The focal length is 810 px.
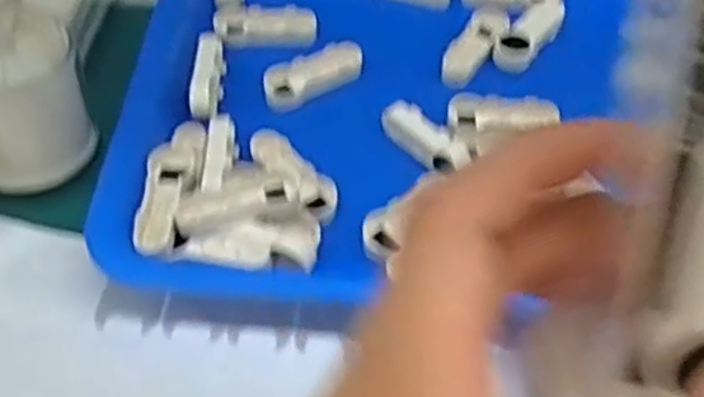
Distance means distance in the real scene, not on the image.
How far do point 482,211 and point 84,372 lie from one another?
0.694 ft

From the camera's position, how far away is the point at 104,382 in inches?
11.92

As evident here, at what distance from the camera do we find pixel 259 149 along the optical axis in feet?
1.173

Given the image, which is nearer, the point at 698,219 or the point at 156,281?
the point at 698,219

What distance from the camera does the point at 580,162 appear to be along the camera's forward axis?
149 mm

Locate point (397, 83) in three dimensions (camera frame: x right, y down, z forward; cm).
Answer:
(2.2, -5.6, 39.4)

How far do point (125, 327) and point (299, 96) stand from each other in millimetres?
137

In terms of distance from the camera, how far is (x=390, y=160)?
1.207ft

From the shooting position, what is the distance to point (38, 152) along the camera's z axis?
33.6 cm

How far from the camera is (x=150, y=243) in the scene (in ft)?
1.049

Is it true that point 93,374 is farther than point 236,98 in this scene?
No

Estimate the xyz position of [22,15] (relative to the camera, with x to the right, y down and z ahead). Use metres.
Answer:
(-0.139, -0.077, 0.344)

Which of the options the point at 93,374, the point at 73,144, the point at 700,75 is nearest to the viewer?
the point at 700,75

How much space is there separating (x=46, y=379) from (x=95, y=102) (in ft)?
0.447

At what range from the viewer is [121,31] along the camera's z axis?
0.418m

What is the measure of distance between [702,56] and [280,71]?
28.3 cm

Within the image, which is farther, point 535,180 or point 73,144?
point 73,144

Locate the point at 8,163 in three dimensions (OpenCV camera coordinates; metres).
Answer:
(-0.142, -0.014, 0.335)

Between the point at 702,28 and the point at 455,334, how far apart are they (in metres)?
0.060

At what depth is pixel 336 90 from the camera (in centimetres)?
39.3

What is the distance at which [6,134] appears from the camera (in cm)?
32.8

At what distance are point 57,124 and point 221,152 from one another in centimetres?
6.9

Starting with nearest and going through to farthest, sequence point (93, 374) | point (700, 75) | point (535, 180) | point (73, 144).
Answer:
point (700, 75), point (535, 180), point (93, 374), point (73, 144)
